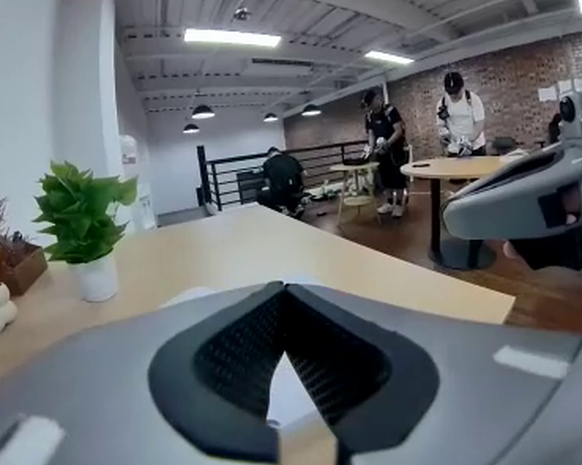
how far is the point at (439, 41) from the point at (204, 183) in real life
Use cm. approx 534.7 centimetres
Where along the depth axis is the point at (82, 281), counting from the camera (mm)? About 396 millimetres.
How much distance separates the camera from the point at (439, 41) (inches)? Around 123.2 inches.
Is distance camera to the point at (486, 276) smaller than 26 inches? Nope.
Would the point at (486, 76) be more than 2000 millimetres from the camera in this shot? Yep.
